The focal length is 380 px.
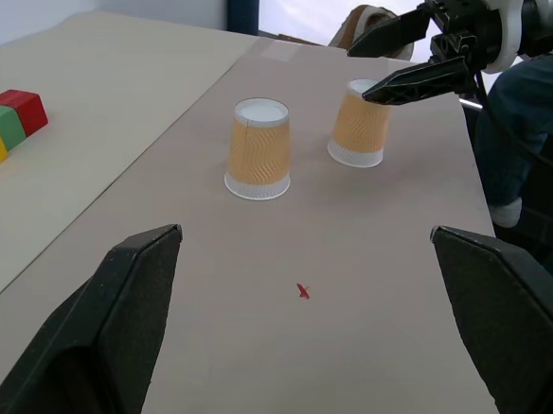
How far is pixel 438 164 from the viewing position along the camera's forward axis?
478 mm

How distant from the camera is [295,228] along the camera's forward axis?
367 millimetres

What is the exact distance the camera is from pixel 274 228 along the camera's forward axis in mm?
364

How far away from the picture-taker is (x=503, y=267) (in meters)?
0.07

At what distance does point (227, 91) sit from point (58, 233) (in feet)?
1.18

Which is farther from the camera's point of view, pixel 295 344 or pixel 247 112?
pixel 247 112

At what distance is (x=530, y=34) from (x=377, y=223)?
0.21 metres

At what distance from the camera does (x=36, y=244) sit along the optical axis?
1.069ft

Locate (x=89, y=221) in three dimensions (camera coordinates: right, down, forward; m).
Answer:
(-0.177, 0.014, 0.354)

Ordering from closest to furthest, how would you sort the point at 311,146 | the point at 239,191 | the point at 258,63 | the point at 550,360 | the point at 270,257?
1. the point at 550,360
2. the point at 270,257
3. the point at 239,191
4. the point at 311,146
5. the point at 258,63

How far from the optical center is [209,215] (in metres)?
0.37

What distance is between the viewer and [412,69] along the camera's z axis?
0.32 m

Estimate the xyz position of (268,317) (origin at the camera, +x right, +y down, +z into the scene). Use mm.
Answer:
(-6, 85, 287)

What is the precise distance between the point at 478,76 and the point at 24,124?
49.1cm

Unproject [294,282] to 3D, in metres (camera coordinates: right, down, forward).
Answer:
(0.015, 0.064, 0.316)

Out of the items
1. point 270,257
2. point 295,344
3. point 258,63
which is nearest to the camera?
point 295,344

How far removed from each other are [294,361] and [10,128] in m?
0.41

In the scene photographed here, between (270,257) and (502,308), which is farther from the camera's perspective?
(270,257)

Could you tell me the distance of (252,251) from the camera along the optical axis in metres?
0.34

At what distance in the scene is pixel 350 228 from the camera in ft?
1.22

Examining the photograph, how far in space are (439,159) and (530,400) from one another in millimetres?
466

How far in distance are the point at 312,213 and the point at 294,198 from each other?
2.9 centimetres

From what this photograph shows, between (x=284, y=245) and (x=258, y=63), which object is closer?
(x=284, y=245)
